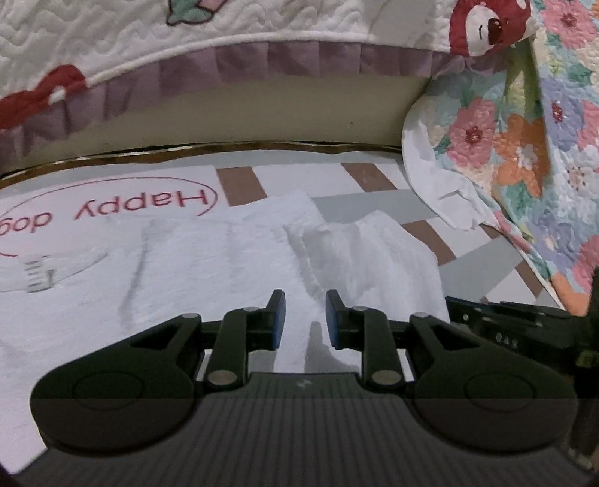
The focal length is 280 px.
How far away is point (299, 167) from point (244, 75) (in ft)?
0.461

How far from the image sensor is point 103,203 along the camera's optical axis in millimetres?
228

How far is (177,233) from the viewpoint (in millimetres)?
230

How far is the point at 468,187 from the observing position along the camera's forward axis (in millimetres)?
460

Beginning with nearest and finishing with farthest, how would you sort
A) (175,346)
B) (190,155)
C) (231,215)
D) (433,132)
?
(175,346) → (231,215) → (190,155) → (433,132)

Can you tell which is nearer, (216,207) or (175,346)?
(175,346)

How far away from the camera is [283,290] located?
22.4 cm

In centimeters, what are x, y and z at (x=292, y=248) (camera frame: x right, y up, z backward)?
(-0.7, -1.4, -25.6)

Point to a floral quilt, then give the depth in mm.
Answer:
[532,150], 430 mm

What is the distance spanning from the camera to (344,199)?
34.2 centimetres

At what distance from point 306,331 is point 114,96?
30.3 centimetres

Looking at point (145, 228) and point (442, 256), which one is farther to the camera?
point (442, 256)

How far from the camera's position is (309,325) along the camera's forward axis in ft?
0.678

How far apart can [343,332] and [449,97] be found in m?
0.487

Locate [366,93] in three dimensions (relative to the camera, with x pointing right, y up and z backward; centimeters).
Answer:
(9.8, 20.6, -36.9)

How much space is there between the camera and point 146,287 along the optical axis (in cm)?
18.6

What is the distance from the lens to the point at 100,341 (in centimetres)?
14.4

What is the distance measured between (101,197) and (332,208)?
25.8cm

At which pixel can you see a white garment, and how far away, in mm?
[225,262], 225 mm
